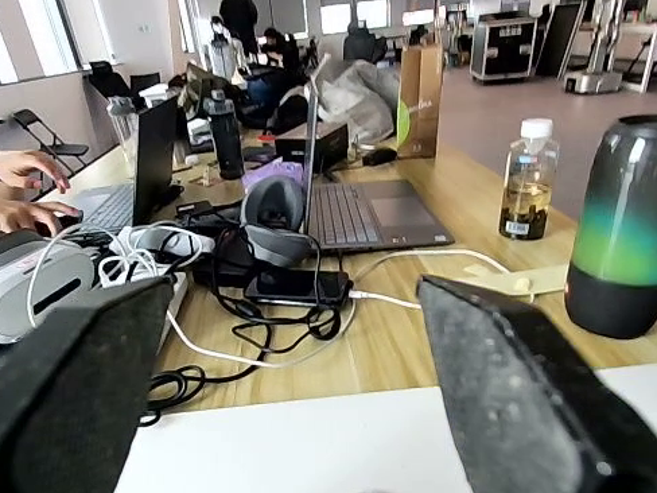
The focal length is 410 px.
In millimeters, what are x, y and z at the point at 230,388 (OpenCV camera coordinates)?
(-101, 147, 409)

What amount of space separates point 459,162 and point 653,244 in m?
0.639

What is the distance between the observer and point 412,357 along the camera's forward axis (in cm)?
44.6

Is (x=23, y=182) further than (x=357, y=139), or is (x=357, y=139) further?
(x=357, y=139)

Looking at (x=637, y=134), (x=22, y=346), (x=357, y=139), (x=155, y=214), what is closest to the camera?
(x=22, y=346)

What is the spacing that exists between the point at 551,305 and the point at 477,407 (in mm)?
500

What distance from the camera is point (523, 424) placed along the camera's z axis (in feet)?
0.207

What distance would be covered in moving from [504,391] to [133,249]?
52.6 cm

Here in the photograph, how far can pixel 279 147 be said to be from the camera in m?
1.047

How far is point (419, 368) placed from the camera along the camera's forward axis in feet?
1.416

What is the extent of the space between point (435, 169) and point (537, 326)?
961 millimetres

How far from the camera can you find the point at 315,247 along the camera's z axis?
60.1 cm

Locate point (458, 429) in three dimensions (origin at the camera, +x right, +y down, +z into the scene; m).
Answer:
(0.025, 0.036, 0.081)

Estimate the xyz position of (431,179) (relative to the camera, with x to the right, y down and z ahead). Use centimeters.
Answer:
(22.3, -14.5, 92.0)

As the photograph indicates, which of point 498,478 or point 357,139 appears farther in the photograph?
point 357,139

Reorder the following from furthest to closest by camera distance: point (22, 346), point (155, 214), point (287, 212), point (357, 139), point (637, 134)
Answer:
1. point (357, 139)
2. point (155, 214)
3. point (287, 212)
4. point (637, 134)
5. point (22, 346)

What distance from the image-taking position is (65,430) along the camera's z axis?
57 millimetres

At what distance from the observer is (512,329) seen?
6.9 centimetres

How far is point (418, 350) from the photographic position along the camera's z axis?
45.4 cm

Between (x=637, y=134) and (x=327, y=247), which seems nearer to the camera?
(x=637, y=134)

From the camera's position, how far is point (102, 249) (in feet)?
1.760

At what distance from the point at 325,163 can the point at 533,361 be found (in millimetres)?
1004
